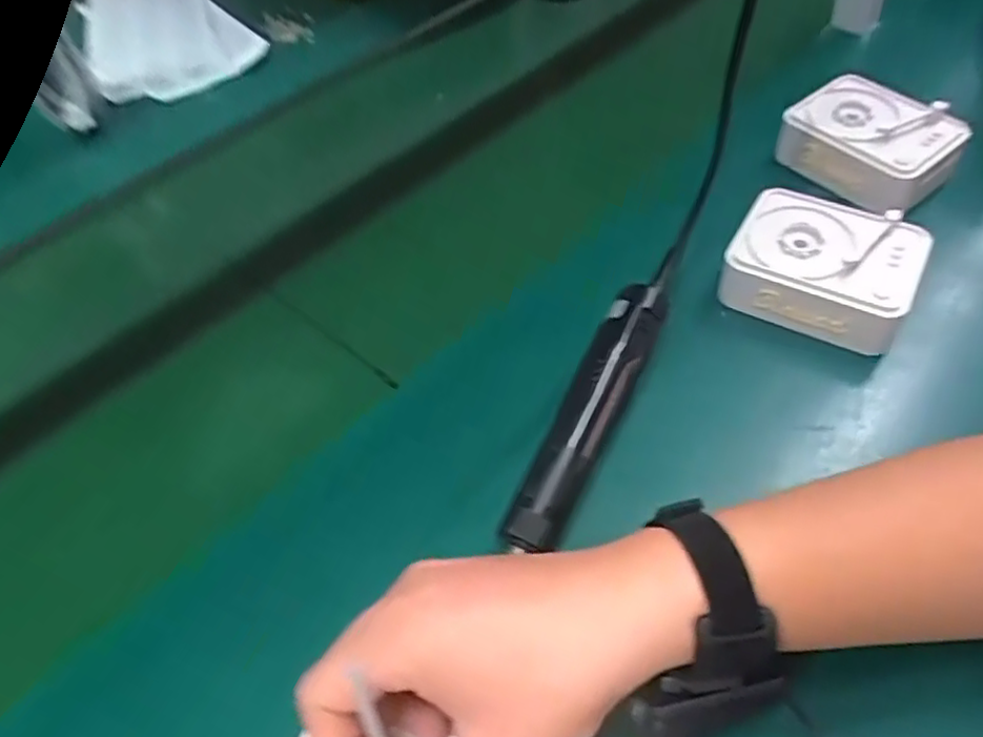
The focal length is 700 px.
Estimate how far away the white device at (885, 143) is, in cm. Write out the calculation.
Edge pixels: (791, 106), (943, 183)
Real span ≈ 14.5 cm
Span in pixels = √((943 - 791)² + (183 - 106)²) = 170 px
Depth = focal length · real span / span in pixels = 700 · 14.5 / 170 = 59.7 cm
